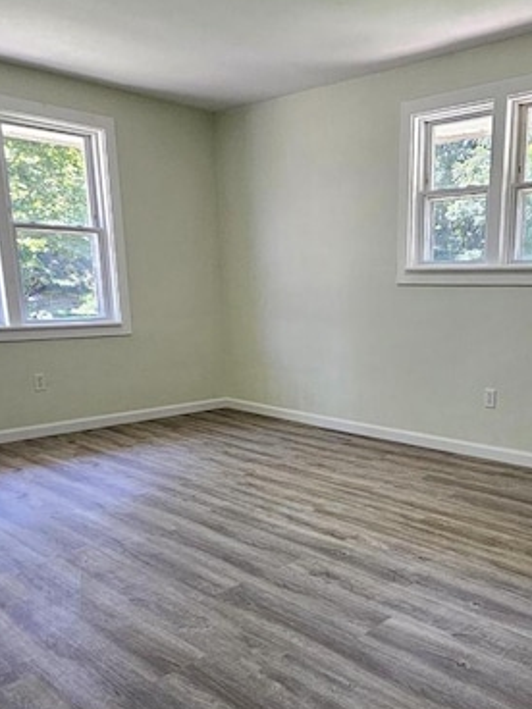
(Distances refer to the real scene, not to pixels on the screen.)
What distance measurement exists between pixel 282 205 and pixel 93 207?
149 centimetres

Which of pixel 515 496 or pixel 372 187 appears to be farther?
pixel 372 187

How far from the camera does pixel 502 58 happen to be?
13.0 ft

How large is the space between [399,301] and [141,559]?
273cm

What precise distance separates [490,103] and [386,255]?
1202 mm

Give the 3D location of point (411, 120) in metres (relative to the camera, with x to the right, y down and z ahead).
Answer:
(1.06, -1.57, 4.46)

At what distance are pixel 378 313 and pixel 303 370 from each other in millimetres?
972

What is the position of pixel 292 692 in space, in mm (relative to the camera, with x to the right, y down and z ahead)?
(83, 1001, 1706)

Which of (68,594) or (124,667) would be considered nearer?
(124,667)

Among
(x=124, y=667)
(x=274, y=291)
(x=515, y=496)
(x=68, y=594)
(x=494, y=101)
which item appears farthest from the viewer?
(x=274, y=291)

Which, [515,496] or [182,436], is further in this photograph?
[182,436]

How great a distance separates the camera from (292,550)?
2.73 meters

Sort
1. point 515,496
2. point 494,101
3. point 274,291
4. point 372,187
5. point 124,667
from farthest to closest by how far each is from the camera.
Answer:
point 274,291 > point 372,187 > point 494,101 > point 515,496 > point 124,667

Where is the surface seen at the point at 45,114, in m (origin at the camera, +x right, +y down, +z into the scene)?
(-1.48, -1.64, 5.16)

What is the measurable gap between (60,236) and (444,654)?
4.46 meters

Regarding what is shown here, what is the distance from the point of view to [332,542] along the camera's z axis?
9.16 feet

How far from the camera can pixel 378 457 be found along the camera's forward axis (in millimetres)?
4246

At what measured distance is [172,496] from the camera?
141 inches

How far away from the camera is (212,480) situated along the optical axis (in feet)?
12.6

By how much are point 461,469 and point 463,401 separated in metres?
0.55

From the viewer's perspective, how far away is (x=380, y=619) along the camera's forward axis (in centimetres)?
207

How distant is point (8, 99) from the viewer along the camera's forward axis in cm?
502

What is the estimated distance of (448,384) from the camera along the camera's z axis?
431 centimetres
